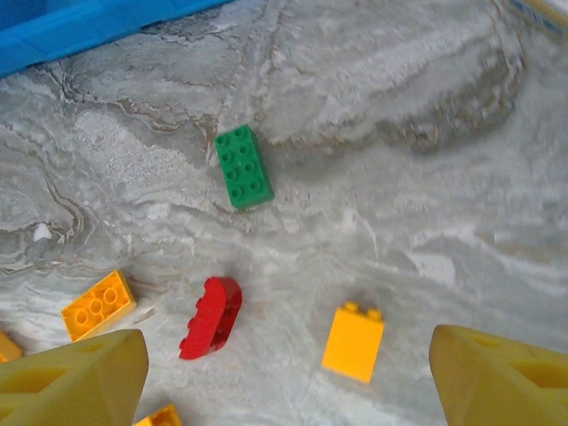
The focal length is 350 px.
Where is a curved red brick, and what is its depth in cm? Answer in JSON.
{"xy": [211, 317], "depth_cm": 24.7}
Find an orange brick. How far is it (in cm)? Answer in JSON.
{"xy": [353, 343], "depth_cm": 22.0}
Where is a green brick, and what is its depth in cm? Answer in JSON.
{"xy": [243, 166], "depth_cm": 27.5}
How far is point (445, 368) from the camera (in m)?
0.086
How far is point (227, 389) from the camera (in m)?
0.266
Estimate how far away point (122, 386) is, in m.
0.082
